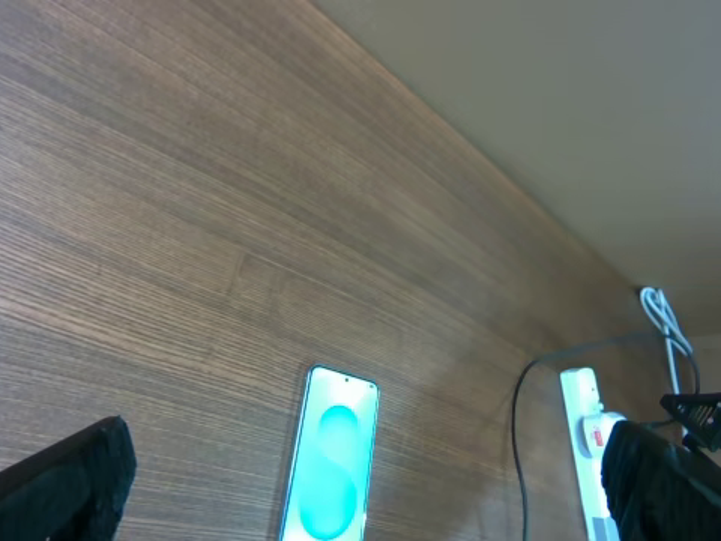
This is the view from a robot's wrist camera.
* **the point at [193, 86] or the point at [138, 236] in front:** the point at [138, 236]
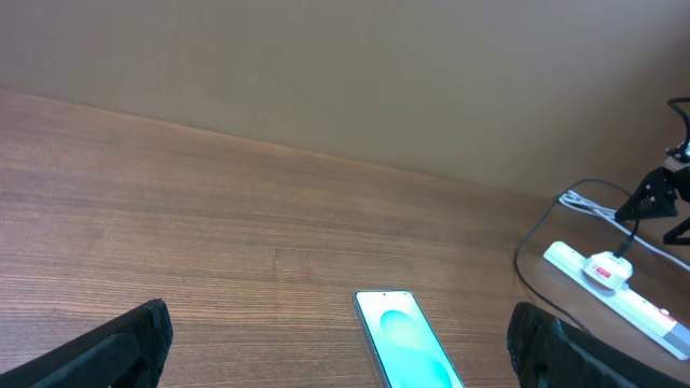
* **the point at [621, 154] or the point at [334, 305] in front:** the point at [334, 305]
